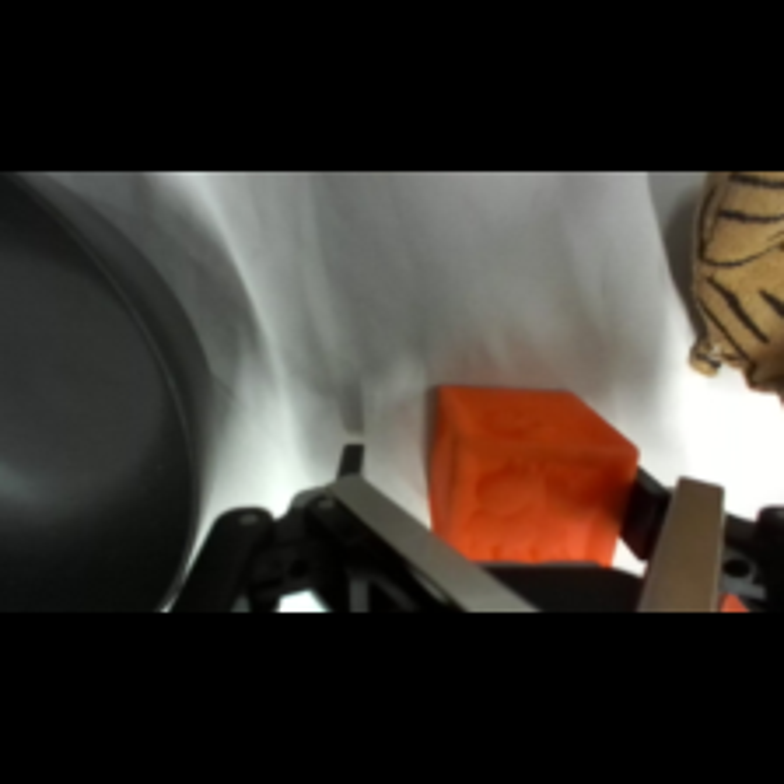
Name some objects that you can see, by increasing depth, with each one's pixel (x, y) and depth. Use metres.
1. tiger plush toy: [740, 232]; 0.118 m
2. black pan: [103, 397]; 0.173 m

